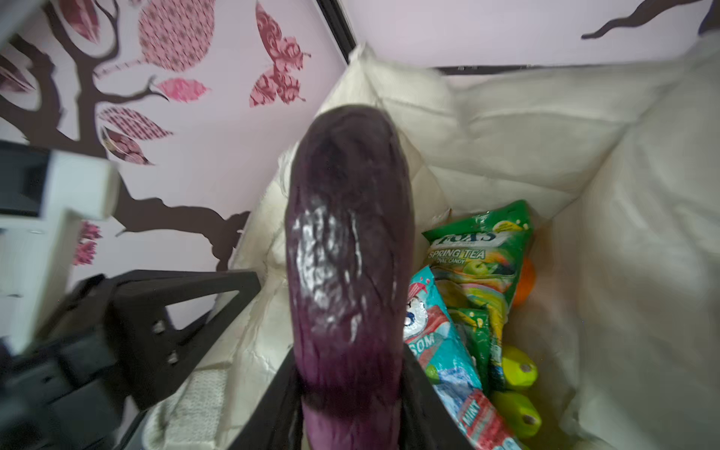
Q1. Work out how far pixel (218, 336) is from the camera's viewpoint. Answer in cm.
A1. 17.4 centimetres

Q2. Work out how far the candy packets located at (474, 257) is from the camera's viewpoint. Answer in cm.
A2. 25.6 centimetres

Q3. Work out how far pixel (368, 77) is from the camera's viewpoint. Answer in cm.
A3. 15.6 centimetres

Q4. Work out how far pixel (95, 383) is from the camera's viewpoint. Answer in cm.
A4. 11.4 centimetres

